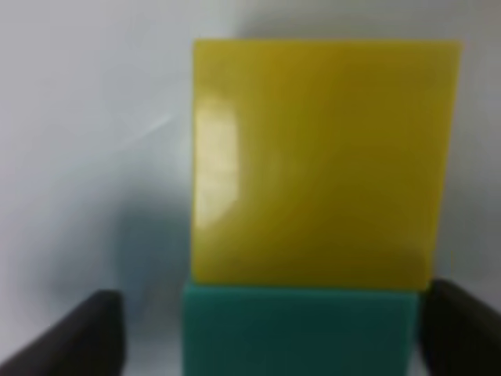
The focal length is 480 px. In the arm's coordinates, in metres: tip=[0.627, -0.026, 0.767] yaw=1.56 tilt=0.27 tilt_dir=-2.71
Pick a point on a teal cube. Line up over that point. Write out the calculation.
Teal cube: pixel (297, 329)
Where the gripper would land: (262, 307)
Offset right in the image: about 0.009 m
Offset up in the image: about 0.004 m
Image right, in the arm's axes = (cos(yaw), sin(yaw)) = (cos(1.56), sin(1.56)) = (0.011, 1.000)
Image up, in the arm's axes = (-sin(yaw), cos(yaw)) = (-1.000, 0.011)
Move = offset right * image right + offset up * image up = 0.009 * (0.011, 1.000) + 0.004 * (-1.000, 0.011) = (-0.004, 0.009) m
Goal = tip + move = (0.627, -0.026) + (-0.004, 0.009) = (0.623, -0.017) m
Length of the move = sqrt((-0.004)^2 + 0.009^2) = 0.010 m
Lined up before moving (within 0.02 m)? 0.010 < 0.02, so yes
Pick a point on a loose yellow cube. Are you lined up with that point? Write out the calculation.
Loose yellow cube: pixel (321, 164)
Where the gripper would land: (262, 307)
Offset right in the image: about 0.013 m
Offset up in the image: about 0.038 m
Image right, in the arm's axes = (cos(yaw), sin(yaw)) = (cos(1.56), sin(1.56)) = (0.011, 1.000)
Image up, in the arm's axes = (-sin(yaw), cos(yaw)) = (-1.000, 0.011)
Move = offset right * image right + offset up * image up = 0.013 * (0.011, 1.000) + 0.038 * (-1.000, 0.011) = (-0.038, 0.013) m
Goal = tip + move = (0.627, -0.026) + (-0.038, 0.013) = (0.589, -0.013) m
Length of the move = sqrt((-0.038)^2 + 0.013^2) = 0.040 m
Lined up (within 0.02 m)? 0.040 >= 0.02, so no
